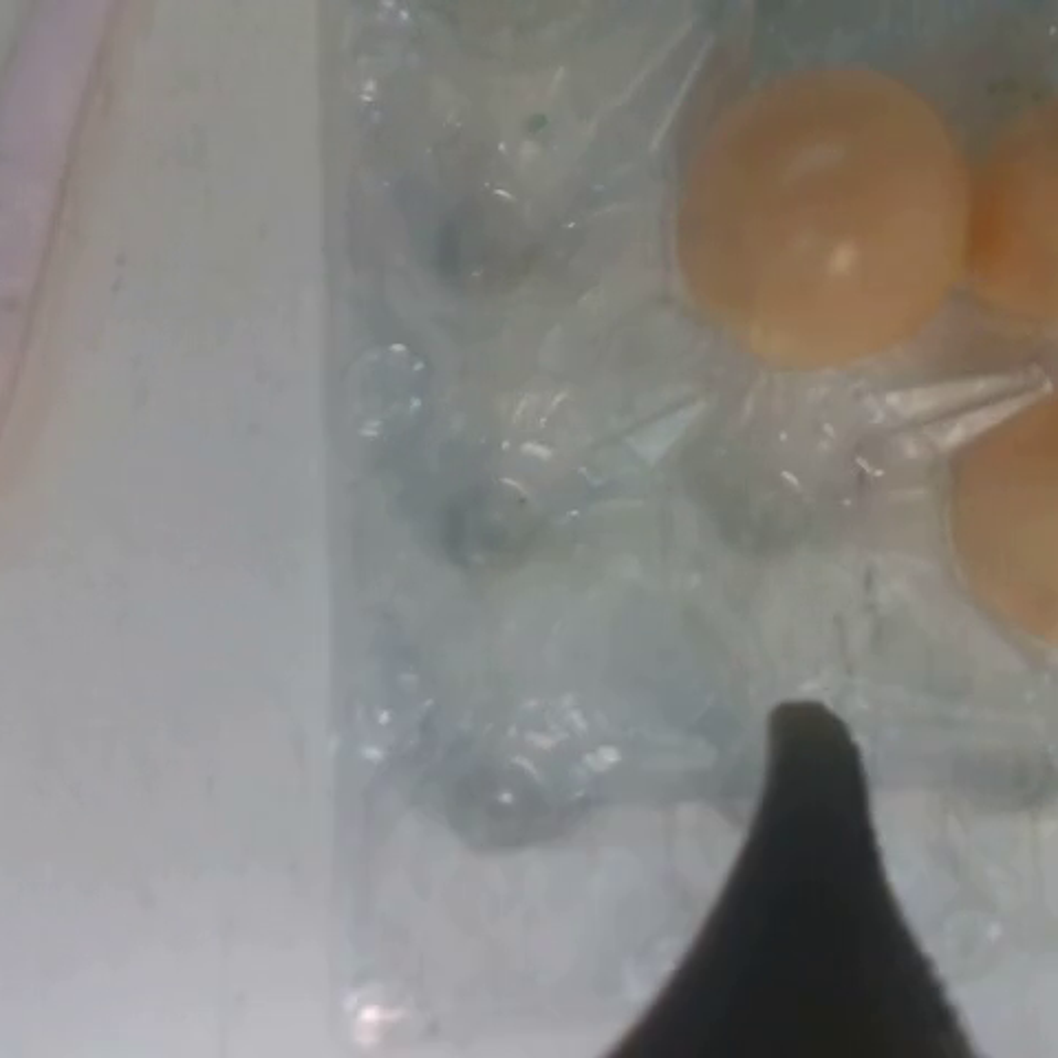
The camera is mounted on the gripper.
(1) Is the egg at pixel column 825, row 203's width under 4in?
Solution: yes
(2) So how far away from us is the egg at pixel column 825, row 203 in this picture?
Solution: I'd estimate 210mm.
